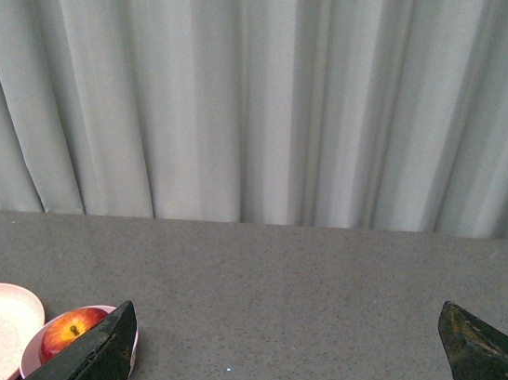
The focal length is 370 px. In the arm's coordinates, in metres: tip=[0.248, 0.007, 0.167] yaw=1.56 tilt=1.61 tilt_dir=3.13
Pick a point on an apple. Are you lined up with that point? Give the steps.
Apple: at (71, 330)
Going straight down, the gripper lands: below the picture
Gap right in the picture ≈ -0.199 m
Gap up in the picture ≈ 0.213 m
Picture right, in the arm's axes = (cos(yaw), sin(yaw)) = (cos(1.56), sin(1.56)) = (0.011, 1.000)
Picture up, in the arm's axes = (-sin(yaw), cos(yaw)) = (-1.000, 0.011)
Move = gap right · picture right + gap up · picture up = -0.199 · (0.011, 1.000) + 0.213 · (-1.000, 0.011) = (-0.215, -0.197) m
Target = tip + move = (0.248, 0.007) + (-0.215, -0.197) = (0.033, -0.190) m
Distance to move = √((-0.215)² + (-0.197)²) = 0.292 m
Lined up (within 0.02 m)? 0.292 ≥ 0.02, so no
